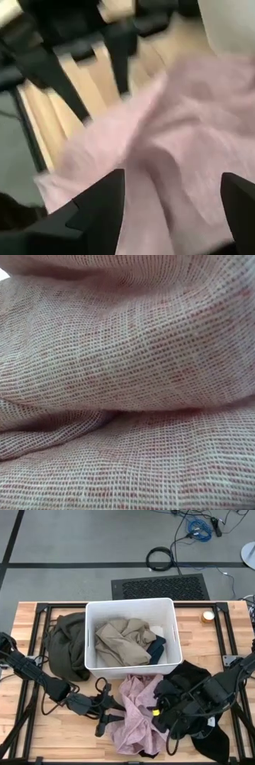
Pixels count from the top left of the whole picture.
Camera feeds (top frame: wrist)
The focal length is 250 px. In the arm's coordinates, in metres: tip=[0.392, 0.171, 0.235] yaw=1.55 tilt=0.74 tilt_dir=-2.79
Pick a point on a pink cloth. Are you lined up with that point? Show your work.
Pink cloth: at (211, 145)
Spot straight below the gripper: (203, 200)
Offset right in the image: about 0.010 m
Offset up in the image: about 0.041 m
Image right, in the arm's axes = (cos(yaw), sin(yaw)) = (cos(1.55), sin(1.55)) = (0.021, 1.000)
Image up, in the arm's axes = (-sin(yaw), cos(yaw)) = (-1.000, 0.021)
Move = offset right * image right + offset up * image up = 0.010 * (0.021, 1.000) + 0.041 * (-1.000, 0.021) = (-0.041, 0.011) m
Target = tip + move = (0.392, 0.171) + (-0.041, 0.011) = (0.351, 0.182) m
Length of the move = sqrt((-0.041)^2 + 0.011^2) = 0.042 m
Lined up (within 0.02 m)? 0.042 >= 0.02, so no
